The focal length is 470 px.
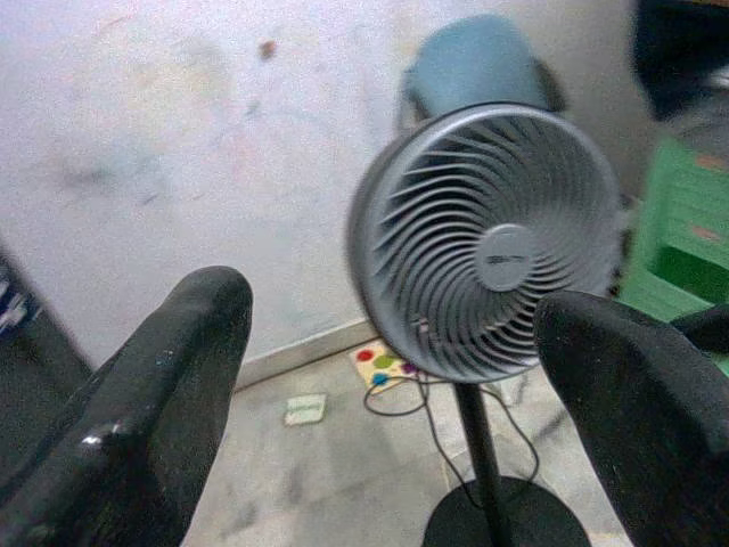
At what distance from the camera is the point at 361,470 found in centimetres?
99.1

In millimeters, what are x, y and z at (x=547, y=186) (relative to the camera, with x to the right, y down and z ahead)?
(154, -74, 398)

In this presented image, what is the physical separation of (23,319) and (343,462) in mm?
694

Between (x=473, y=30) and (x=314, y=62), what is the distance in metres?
0.353

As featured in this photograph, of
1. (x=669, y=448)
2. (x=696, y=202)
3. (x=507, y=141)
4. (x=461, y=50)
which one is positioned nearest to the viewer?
(x=669, y=448)

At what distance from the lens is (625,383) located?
0.240 feet

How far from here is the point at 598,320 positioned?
0.083m

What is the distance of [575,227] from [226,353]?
0.394 meters

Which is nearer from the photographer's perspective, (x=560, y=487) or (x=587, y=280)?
(x=587, y=280)

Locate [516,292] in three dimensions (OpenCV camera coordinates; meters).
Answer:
(0.133, 0.018, 0.418)

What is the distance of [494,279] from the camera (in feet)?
1.315

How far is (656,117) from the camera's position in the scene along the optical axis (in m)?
0.804

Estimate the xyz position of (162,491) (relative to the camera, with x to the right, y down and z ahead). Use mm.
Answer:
(-28, 30, 62)

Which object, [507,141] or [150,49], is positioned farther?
[150,49]

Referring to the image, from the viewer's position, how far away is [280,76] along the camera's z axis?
1.023 m

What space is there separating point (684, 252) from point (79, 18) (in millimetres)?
1229

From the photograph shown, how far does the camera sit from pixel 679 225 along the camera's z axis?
0.848m

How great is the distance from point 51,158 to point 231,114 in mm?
387

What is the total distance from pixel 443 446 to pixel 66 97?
1.066 meters

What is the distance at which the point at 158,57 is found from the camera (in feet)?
3.119

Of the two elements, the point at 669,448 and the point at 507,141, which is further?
the point at 507,141

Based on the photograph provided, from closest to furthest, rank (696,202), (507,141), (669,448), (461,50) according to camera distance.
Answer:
(669,448)
(507,141)
(696,202)
(461,50)

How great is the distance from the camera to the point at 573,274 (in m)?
0.423
